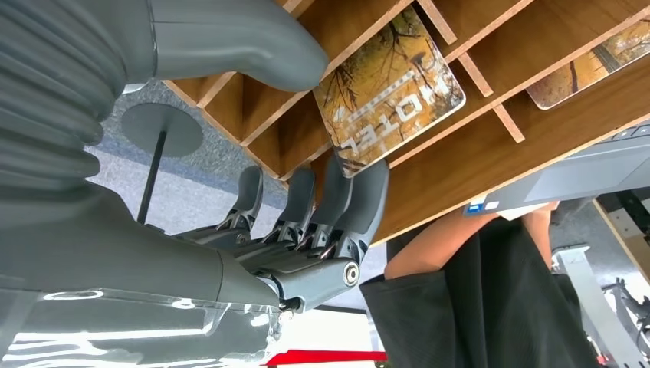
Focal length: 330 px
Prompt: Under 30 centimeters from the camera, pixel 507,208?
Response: nope

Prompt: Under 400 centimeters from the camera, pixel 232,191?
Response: yep

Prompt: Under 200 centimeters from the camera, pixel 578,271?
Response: nope

